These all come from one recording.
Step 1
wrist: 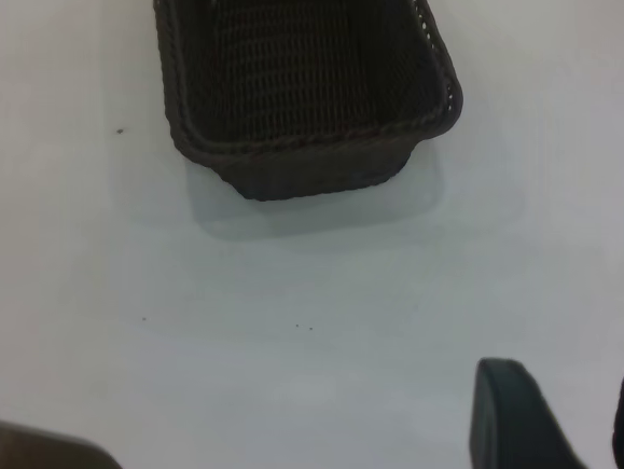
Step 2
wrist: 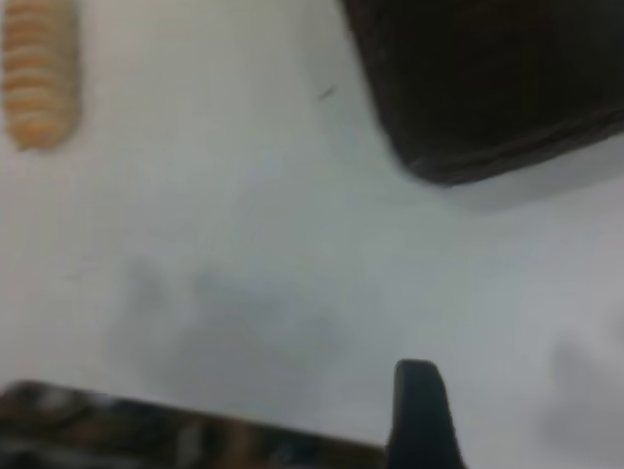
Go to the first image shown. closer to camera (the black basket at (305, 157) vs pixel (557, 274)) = black basket at (305, 157)
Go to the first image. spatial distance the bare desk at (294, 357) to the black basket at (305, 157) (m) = 0.139
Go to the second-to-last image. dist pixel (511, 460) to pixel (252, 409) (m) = 0.360
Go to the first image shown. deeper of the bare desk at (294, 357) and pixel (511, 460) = bare desk at (294, 357)
